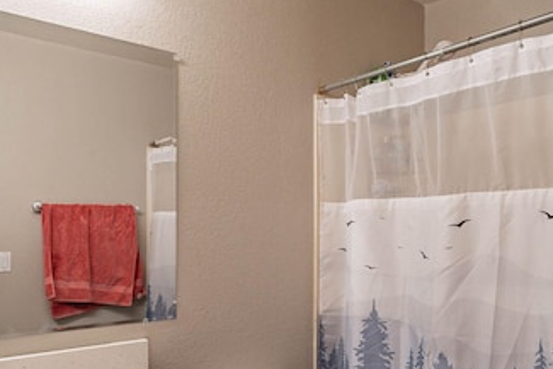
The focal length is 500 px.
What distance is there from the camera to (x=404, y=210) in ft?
6.02

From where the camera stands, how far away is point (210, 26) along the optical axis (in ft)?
5.89

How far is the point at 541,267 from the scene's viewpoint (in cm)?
153

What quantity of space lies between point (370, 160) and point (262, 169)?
390mm

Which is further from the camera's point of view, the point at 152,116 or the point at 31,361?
the point at 152,116

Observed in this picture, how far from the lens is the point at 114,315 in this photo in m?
1.47

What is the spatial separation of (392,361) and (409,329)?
15 cm

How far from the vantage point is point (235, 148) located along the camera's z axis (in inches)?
72.2

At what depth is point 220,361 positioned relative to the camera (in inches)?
67.7

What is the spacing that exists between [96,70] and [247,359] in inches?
44.6

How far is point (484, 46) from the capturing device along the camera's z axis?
101 inches

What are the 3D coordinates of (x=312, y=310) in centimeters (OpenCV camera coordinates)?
(14, 52, 207)

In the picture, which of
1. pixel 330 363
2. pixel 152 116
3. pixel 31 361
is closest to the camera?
pixel 31 361

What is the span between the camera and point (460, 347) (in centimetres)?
167

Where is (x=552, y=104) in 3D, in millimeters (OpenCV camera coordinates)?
(740, -209, 1555)

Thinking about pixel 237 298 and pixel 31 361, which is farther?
pixel 237 298

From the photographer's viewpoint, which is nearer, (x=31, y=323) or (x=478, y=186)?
(x=31, y=323)

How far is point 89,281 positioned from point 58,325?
6.2 inches

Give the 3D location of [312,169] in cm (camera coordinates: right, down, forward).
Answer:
(13, -6, 210)

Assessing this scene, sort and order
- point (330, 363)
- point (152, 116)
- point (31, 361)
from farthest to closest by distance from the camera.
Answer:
1. point (330, 363)
2. point (152, 116)
3. point (31, 361)

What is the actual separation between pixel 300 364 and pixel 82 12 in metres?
1.51

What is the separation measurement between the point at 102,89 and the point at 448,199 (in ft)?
3.76

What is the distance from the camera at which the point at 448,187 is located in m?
1.73
